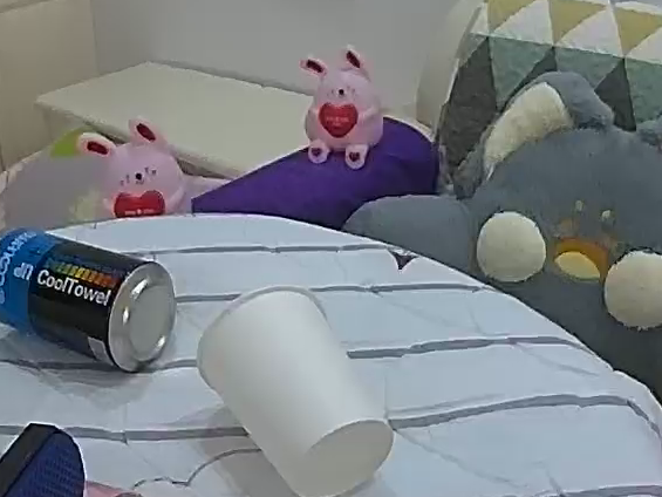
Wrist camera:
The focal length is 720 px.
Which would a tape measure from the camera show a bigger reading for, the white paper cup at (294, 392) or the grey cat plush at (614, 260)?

the grey cat plush

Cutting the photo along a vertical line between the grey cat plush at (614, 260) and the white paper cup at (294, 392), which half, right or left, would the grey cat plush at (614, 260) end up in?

right

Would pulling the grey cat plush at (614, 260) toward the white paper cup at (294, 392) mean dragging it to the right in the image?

no

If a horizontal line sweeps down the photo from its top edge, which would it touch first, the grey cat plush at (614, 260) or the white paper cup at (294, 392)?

the grey cat plush

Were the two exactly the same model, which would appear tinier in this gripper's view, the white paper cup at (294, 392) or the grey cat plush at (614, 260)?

the grey cat plush

